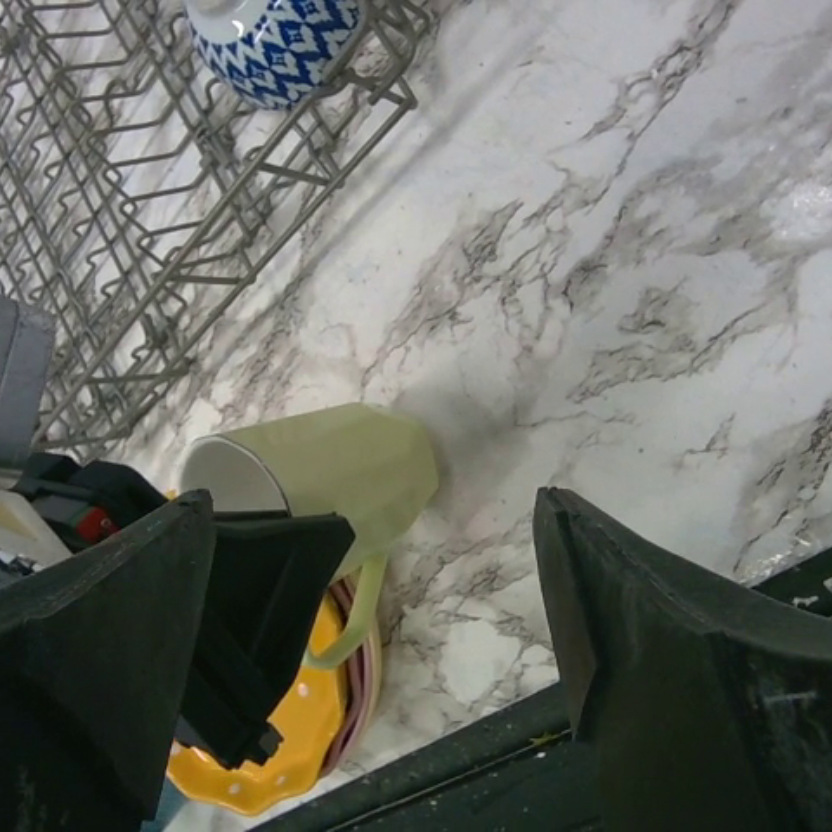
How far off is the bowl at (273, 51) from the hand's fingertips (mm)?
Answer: 306 mm.
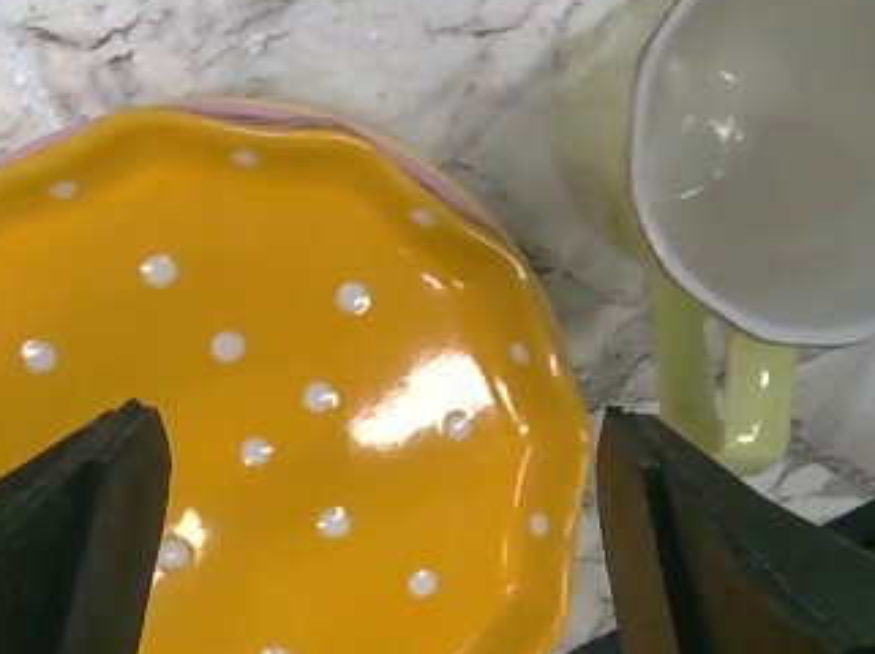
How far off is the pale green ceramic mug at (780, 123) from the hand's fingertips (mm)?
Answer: 145 mm.
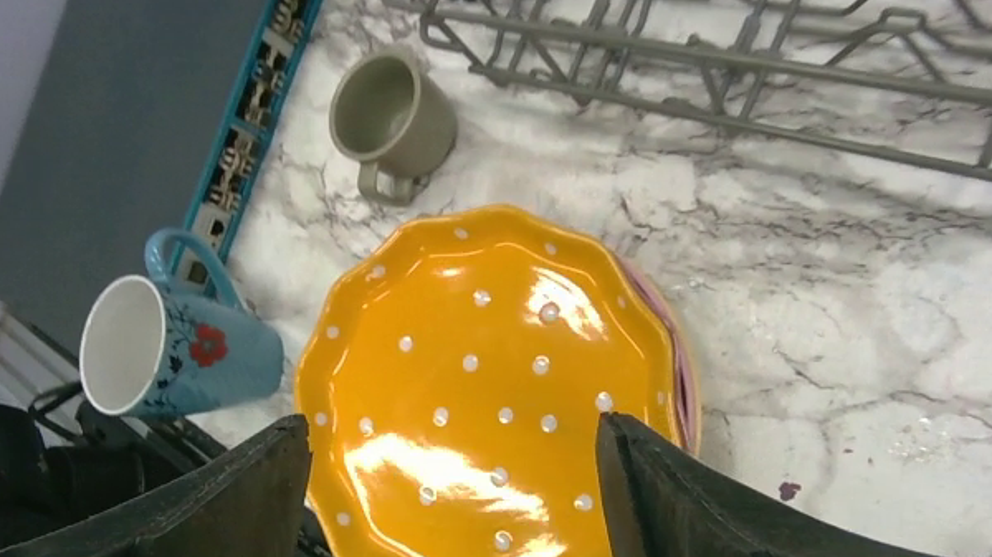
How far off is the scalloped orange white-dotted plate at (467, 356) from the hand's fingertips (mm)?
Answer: 172 mm.
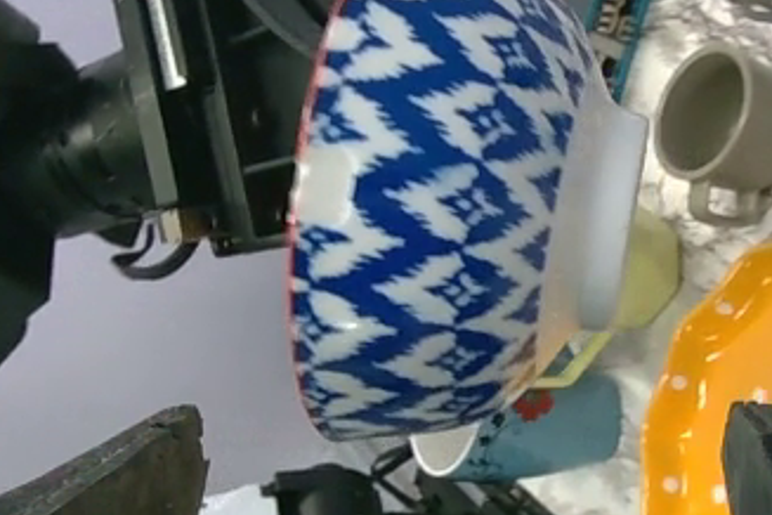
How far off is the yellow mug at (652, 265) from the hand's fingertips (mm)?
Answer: 367 mm.
